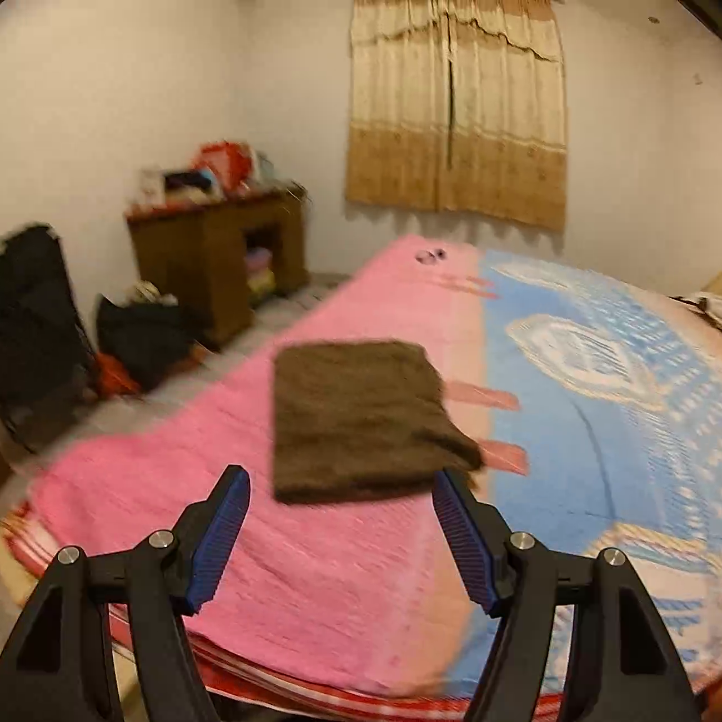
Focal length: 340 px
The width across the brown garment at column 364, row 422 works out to 18.3 centimeters.
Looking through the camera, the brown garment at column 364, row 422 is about 34.3 centimeters away.
